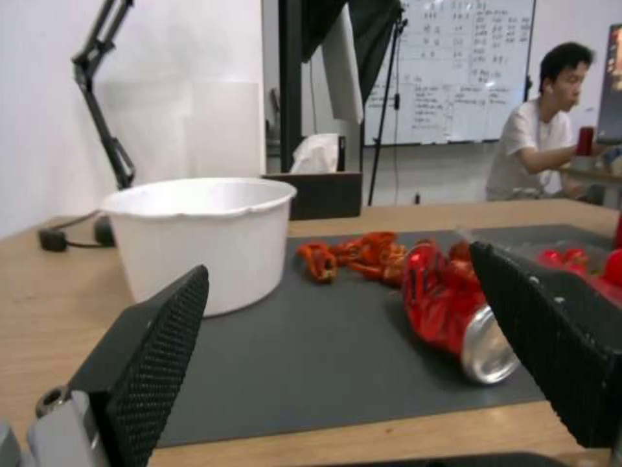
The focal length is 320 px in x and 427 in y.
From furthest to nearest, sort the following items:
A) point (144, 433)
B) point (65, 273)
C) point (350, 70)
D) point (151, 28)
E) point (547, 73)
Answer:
point (547, 73) → point (350, 70) → point (151, 28) → point (65, 273) → point (144, 433)

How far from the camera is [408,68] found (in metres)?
2.482

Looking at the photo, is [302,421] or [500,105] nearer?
[302,421]

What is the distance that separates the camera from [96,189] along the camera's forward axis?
711 millimetres

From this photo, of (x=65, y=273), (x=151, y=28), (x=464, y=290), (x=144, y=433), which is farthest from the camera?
(x=151, y=28)

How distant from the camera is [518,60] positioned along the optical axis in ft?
8.430

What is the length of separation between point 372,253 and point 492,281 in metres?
0.336

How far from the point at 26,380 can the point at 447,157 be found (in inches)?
119.13

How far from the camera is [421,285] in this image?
11.76 inches

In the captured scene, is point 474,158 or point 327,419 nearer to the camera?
point 327,419

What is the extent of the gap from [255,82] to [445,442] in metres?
0.668

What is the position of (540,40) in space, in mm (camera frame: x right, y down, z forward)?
(1915, -1230, 2599)

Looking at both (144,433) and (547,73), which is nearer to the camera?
(144,433)

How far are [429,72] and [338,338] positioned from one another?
8.597 feet

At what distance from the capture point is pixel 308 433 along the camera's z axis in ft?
0.658

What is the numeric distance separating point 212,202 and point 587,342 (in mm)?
458

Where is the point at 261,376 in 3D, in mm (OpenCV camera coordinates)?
(-38, 82, 247)

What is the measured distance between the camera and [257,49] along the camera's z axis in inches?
28.07

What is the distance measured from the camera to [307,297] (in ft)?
1.189

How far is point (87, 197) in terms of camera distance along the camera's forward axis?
2.331ft

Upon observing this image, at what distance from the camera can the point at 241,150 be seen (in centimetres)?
72.1

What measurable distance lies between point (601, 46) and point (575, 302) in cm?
369.4

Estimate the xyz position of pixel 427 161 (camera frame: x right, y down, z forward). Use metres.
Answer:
(1.046, -0.505, 2.817)
